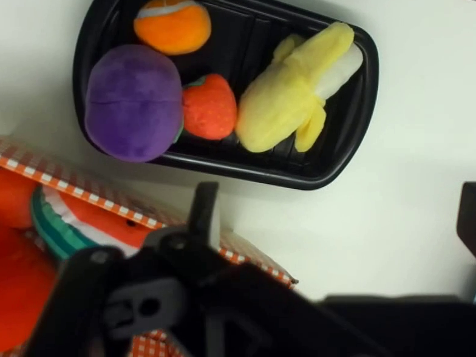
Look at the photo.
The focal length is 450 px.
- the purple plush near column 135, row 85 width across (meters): 0.066
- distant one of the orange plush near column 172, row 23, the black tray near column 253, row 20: black tray
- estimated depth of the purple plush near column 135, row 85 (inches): 11.9
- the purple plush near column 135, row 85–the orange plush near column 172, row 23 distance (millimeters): 56
